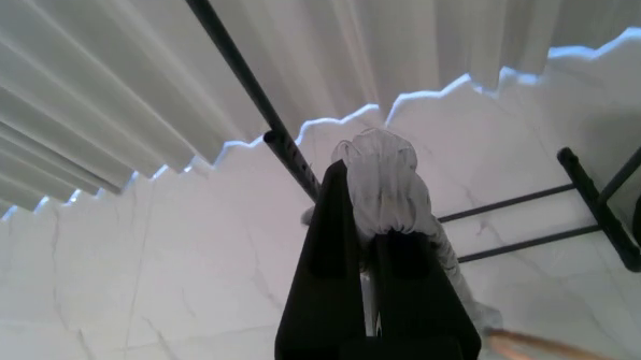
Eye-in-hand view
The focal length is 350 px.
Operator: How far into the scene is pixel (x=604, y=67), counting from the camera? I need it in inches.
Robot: 49.3 in
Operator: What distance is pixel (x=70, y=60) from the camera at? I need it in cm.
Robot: 113.4 cm
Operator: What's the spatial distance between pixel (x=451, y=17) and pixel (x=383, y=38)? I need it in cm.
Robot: 22.9 cm
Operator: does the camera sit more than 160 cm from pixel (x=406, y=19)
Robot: No
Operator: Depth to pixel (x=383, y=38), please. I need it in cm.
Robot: 118.6 cm
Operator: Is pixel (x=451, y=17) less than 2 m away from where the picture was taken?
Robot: Yes
